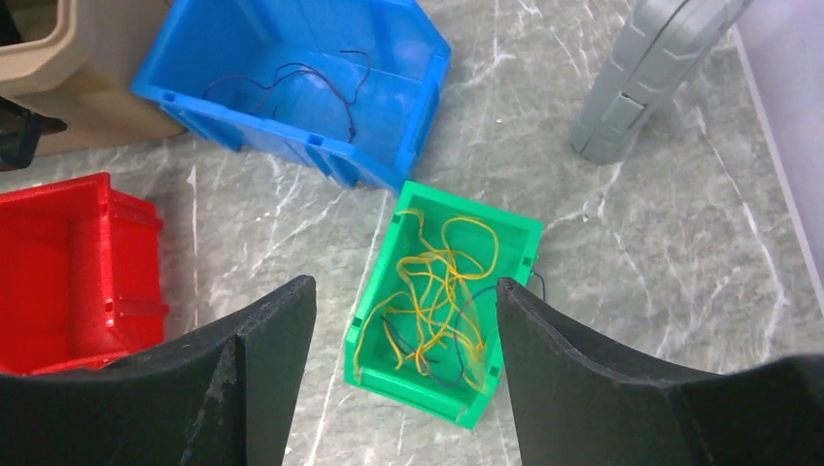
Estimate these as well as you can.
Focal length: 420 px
The red bin seen at x=84, y=310 is the target. Which way does the blue bin seen at x=230, y=43 have to move in the image to reach it, right or left?
Answer: Left.
Compared with the small green plastic bin seen at x=456, y=403, is the blue bin seen at x=230, y=43 further right or left in the photo?
Answer: Left.
Quick one: in the image, is the small green plastic bin seen at x=456, y=403 down or up from the blue bin seen at x=230, y=43?
Answer: Down.
Should the small green plastic bin seen at x=456, y=403 go down or up in the frame in order to reach the red bin seen at x=84, y=310?
Answer: Up.
